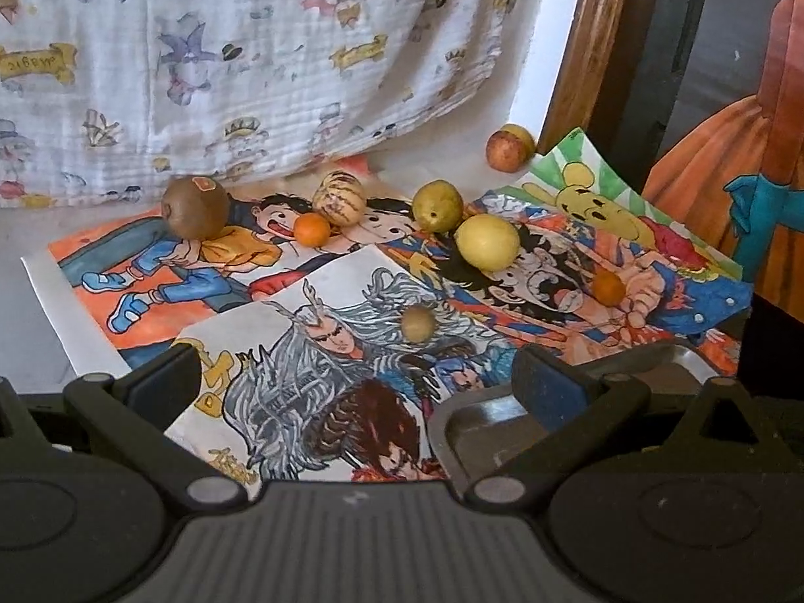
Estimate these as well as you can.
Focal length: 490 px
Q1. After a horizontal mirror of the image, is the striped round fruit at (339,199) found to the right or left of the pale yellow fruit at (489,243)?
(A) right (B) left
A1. (A)

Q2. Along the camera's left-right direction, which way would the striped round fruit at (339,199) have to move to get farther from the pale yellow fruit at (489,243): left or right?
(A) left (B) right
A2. (A)

